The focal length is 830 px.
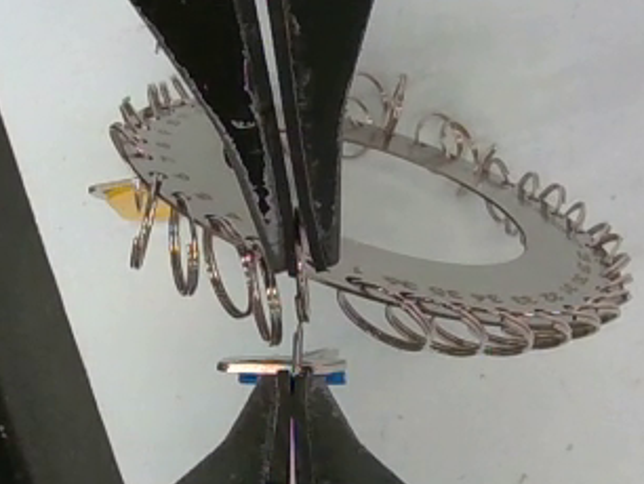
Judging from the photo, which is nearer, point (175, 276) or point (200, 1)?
point (200, 1)

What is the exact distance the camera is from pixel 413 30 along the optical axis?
305 mm

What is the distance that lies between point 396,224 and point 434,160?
0.03 metres

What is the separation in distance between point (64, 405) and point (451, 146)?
0.550 ft

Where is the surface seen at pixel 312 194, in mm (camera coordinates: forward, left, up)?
(141, 2, 8)

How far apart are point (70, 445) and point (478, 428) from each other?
14.7cm

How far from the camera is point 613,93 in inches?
12.18

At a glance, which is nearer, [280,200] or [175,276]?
[280,200]

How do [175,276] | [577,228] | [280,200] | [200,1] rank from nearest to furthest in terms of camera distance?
[200,1] → [280,200] → [175,276] → [577,228]

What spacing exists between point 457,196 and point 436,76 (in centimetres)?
4.4

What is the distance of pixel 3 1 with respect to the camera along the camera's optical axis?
0.971 feet

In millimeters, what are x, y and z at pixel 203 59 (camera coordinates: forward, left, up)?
(118, 17, 26)

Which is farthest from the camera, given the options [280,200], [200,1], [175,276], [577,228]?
[577,228]

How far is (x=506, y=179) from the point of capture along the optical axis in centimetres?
30.2

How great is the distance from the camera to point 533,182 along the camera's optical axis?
30.3cm

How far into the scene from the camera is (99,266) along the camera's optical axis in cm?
29.0

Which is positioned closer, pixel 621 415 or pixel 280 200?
pixel 280 200

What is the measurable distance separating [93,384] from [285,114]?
7.34 inches

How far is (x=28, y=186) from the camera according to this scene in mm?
292

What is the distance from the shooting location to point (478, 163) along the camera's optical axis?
0.30 m

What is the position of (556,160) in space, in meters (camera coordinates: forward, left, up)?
(0.305, -0.086, 0.029)

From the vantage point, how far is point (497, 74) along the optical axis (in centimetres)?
30.7

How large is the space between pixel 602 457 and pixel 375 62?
0.543ft
